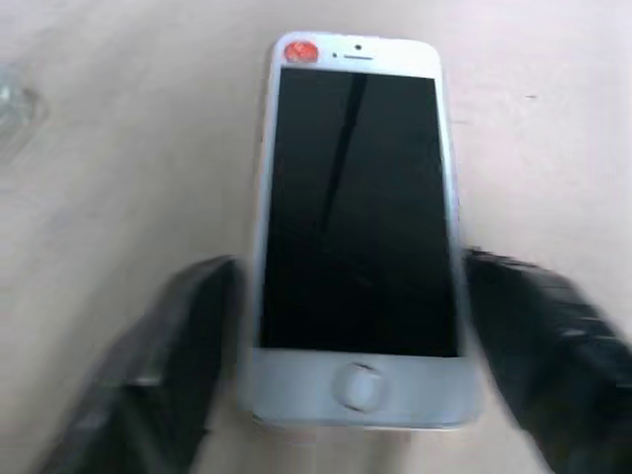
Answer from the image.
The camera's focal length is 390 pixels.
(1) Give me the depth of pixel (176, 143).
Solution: 0.120 m
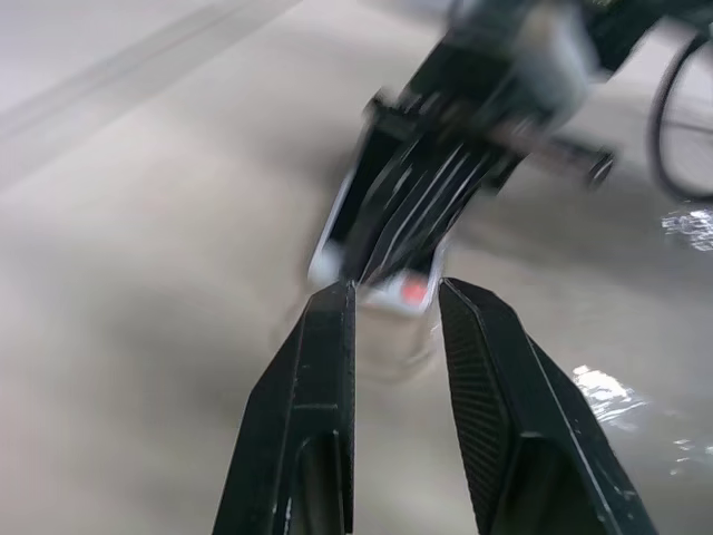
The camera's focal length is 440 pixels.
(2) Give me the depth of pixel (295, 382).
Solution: 0.066 m
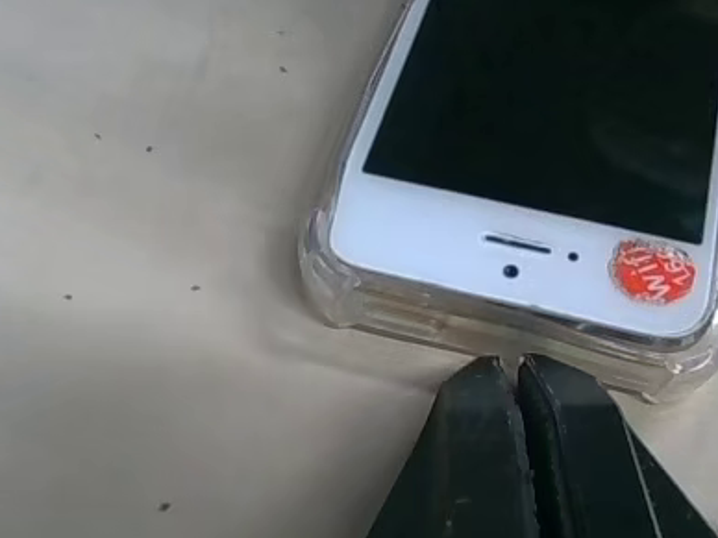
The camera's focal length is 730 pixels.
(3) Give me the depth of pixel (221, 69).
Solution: 0.135 m
